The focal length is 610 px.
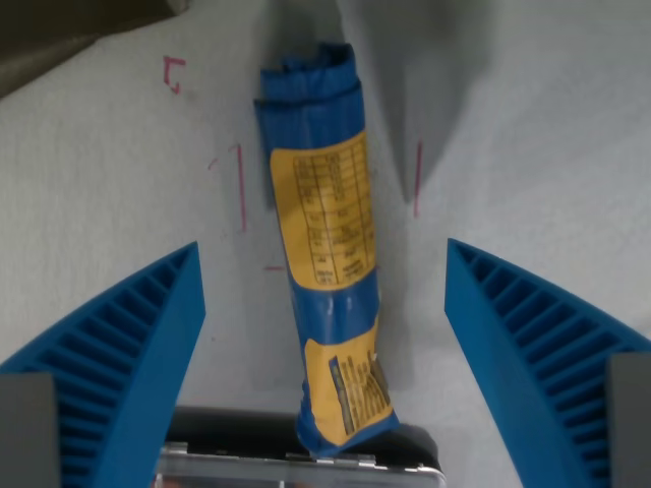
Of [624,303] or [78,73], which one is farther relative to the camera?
[624,303]

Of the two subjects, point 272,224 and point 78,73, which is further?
point 272,224

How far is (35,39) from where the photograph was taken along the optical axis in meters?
0.19

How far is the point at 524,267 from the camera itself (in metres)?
0.24

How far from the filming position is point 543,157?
22.4 cm

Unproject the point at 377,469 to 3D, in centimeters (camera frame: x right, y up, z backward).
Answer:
(2.1, -9.4, -26.4)

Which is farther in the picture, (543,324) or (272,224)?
(272,224)

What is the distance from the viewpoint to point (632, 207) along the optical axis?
234mm

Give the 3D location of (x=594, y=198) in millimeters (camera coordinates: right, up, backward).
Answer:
(99, 20, -232)

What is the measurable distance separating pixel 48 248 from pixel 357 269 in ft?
0.39

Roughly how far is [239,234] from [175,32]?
0.07m

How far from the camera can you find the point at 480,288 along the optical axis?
0.13 metres

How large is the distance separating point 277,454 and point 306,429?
0.03 metres

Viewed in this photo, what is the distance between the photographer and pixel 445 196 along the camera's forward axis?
0.23 metres

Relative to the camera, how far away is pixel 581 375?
0.330ft

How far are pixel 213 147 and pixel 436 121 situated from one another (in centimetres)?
8.0

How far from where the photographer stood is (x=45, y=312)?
9.68 inches

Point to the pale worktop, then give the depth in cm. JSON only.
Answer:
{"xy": [530, 122], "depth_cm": 21.9}
